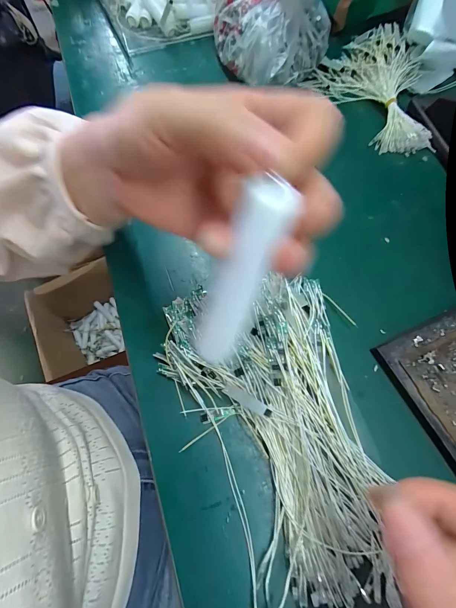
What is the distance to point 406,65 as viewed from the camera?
0.382 metres

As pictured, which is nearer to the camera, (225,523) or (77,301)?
(225,523)

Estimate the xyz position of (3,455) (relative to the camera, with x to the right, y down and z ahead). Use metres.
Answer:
(-0.151, 0.102, 0.196)

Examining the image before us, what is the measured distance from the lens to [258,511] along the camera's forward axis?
0.198m

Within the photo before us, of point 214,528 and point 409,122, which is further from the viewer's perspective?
point 409,122

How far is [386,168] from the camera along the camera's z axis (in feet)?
1.126

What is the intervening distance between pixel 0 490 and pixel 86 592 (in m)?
0.148

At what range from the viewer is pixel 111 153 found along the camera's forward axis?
0.479 feet

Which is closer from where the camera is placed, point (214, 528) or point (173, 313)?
point (214, 528)

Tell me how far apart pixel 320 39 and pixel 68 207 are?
431mm

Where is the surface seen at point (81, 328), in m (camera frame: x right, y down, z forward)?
(-0.499, 0.083, 0.987)

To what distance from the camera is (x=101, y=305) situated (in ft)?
3.208

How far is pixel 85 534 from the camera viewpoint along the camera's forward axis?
10.06 inches

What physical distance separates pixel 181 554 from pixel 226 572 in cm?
3.1

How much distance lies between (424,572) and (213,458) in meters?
0.138

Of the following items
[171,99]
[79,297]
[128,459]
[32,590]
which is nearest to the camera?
[171,99]

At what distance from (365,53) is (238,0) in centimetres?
18.2

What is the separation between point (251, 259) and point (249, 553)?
193 mm

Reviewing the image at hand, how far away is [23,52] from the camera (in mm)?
717

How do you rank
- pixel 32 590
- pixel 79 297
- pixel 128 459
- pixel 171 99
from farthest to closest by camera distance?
pixel 79 297 → pixel 128 459 → pixel 32 590 → pixel 171 99

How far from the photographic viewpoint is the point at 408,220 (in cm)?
30.9

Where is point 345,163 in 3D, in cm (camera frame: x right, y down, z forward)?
(14.1, -16.8, 34.7)

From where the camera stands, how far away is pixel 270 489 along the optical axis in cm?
20.4
